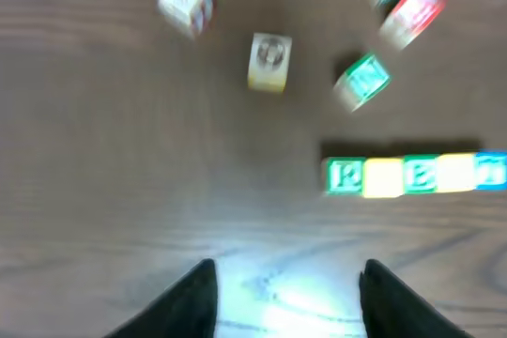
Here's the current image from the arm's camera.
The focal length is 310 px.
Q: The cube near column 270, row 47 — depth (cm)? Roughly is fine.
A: Maybe 24 cm.
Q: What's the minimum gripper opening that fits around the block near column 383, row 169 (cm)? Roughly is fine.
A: 3 cm
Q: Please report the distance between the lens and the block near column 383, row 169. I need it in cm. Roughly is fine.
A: It's about 24 cm away.
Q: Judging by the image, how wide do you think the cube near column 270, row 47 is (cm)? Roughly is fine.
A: Looks like 3 cm.
